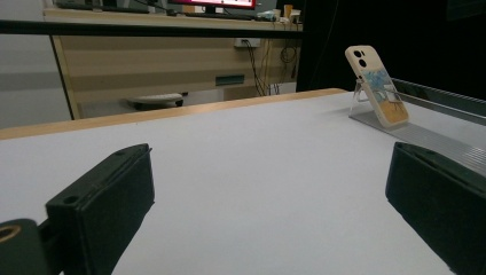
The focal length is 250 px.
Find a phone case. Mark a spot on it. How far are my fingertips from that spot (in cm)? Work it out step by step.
Where the fingertips would meet: at (264, 153), depth ≈ 11.4 cm
Phone case: at (361, 54), depth ≈ 47.1 cm
Forward = object depth - fingertip depth = 47.1 - 11.4 = 35.7 cm
Right of the fingertips ≈ 21.5 cm
Down from the fingertips ≈ -16.5 cm
Distance = √(forward² + right² + down²) = √(35.7² + 21.5² + (-16.5)²) = 44.8 cm
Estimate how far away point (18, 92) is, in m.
1.10
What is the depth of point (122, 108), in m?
2.01
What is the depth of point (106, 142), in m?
0.33
